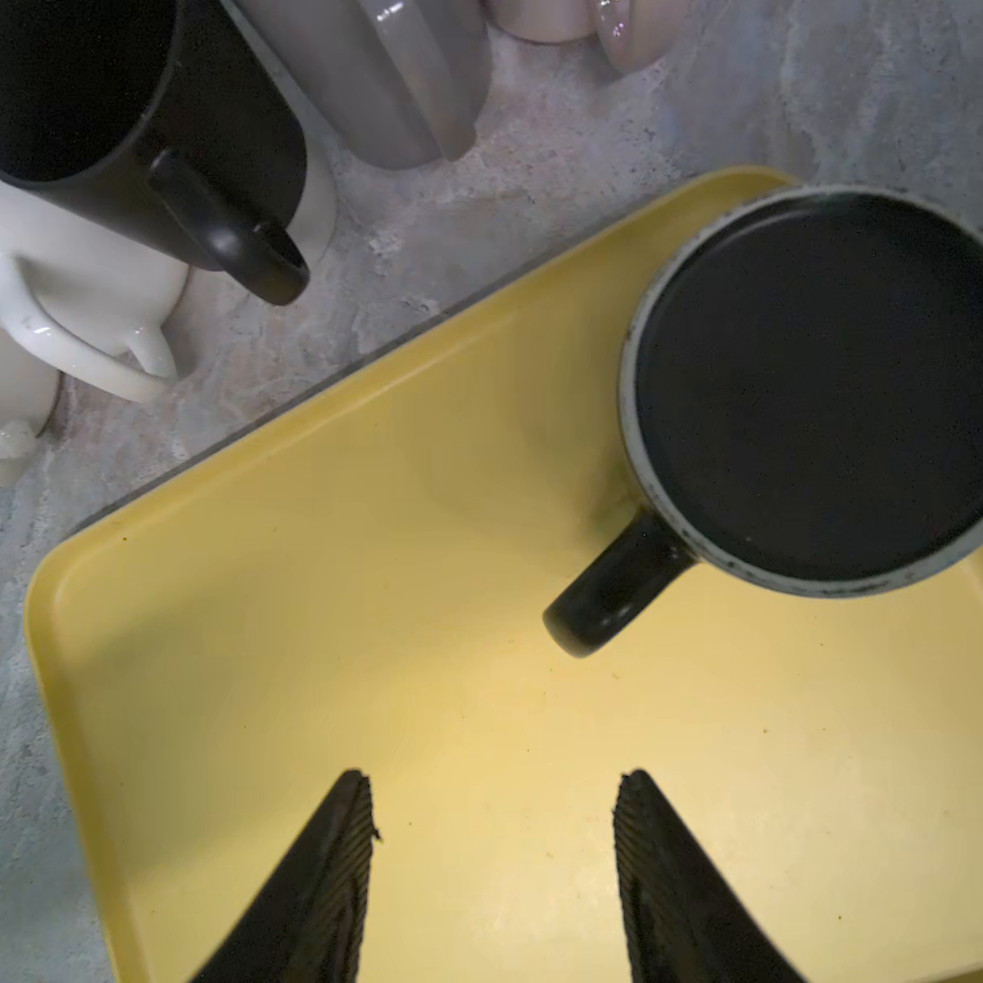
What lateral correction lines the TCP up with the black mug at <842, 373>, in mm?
The side-to-side move that centers the gripper on the black mug at <842, 373> is 71mm to the right.
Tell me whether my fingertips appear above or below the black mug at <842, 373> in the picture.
The fingertips appear below the black mug at <842, 373> in the picture.
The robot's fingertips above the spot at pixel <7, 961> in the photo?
Yes.
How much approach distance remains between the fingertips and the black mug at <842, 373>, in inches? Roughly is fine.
The fingertips would draw level with the black mug at <842, 373> after a forward move of 2in.
